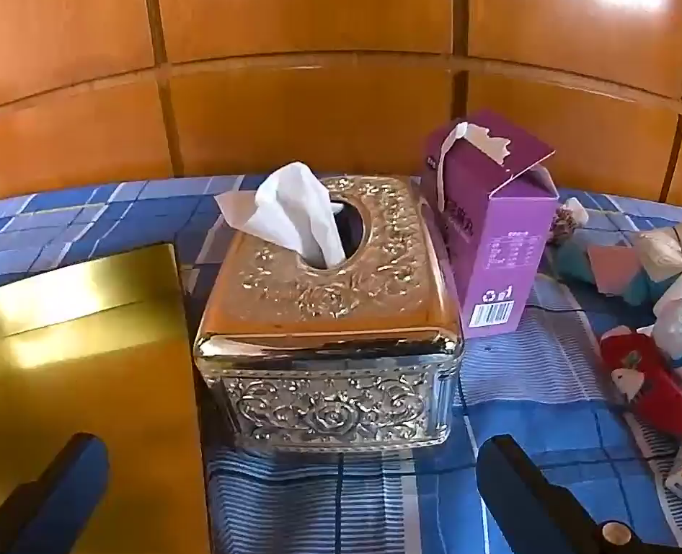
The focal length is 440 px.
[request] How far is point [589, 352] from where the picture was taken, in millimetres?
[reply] 306
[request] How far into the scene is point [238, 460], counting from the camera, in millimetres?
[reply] 226
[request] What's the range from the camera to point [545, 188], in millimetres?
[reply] 262
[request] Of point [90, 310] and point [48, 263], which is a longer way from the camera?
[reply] point [48, 263]
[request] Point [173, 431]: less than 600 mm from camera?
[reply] Yes.
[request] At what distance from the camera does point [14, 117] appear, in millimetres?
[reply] 516
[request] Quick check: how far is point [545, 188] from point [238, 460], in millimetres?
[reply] 249
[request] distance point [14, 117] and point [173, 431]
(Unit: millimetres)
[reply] 592
